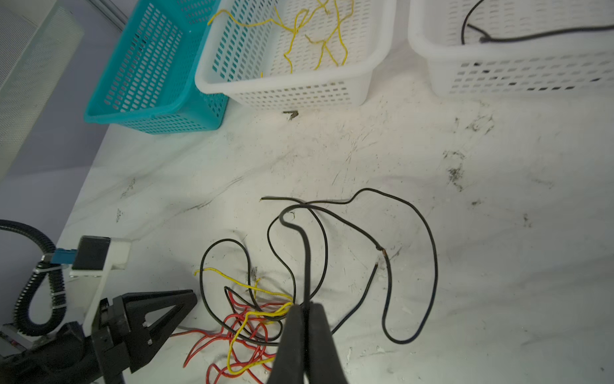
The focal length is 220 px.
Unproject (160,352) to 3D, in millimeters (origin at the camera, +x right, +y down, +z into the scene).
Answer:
(-208, 212, 318)

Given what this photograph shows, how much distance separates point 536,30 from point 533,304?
0.981 feet

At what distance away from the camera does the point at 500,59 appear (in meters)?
0.183

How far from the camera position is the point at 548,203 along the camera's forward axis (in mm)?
225

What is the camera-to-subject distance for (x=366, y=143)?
30.9cm

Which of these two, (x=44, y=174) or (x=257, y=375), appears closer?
(x=257, y=375)

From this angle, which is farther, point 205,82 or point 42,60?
point 42,60

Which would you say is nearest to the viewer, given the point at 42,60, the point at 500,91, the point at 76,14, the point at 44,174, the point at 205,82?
the point at 500,91

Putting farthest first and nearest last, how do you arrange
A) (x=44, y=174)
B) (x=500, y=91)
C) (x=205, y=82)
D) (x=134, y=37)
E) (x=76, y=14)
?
1. (x=76, y=14)
2. (x=44, y=174)
3. (x=134, y=37)
4. (x=205, y=82)
5. (x=500, y=91)

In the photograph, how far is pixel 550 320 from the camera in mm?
201

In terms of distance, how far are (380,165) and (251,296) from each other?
0.233 meters

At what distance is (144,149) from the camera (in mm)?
479

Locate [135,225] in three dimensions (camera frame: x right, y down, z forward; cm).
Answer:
(-32.2, 5.9, 41.5)

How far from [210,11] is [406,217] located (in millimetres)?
592

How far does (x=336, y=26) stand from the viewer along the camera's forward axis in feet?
1.270

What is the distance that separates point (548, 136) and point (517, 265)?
0.449ft

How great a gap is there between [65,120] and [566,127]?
0.903 m

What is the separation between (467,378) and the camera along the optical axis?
0.207 metres

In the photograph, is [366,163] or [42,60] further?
[42,60]

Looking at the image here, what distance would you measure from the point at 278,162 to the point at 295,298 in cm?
18.3

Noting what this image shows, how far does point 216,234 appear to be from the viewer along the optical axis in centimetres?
34.6

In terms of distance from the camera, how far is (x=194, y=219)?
0.370 metres

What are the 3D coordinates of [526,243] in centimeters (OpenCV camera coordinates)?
(21.4, 4.7, 22.2)
